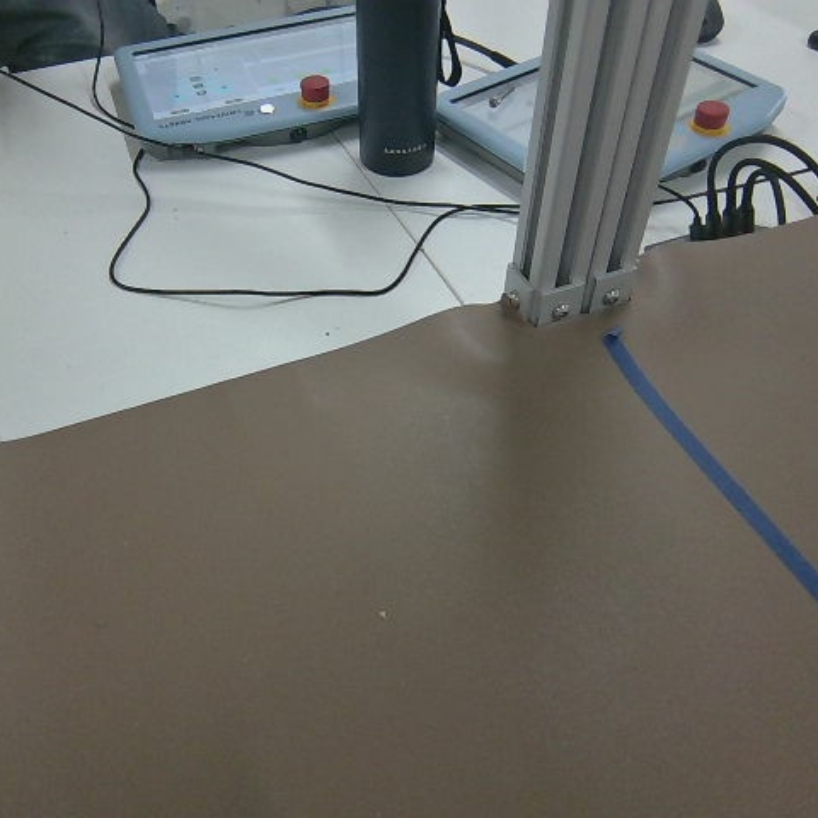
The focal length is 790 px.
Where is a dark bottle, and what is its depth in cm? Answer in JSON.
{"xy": [399, 87], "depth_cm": 67.9}
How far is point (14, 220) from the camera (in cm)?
70.9
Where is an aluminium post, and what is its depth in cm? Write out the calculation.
Pixel: (583, 154)
Endpoints: (529, 148), (660, 169)
Size in pixels = sqrt((660 - 529)^2 + (169 - 148)^2) = 133 px
Actual size: about 6.6 cm
Depth = focal length * actual size / size in pixels = 790 * 6.6 / 133 = 39.2 cm
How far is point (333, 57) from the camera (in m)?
0.835
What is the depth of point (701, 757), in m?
0.282
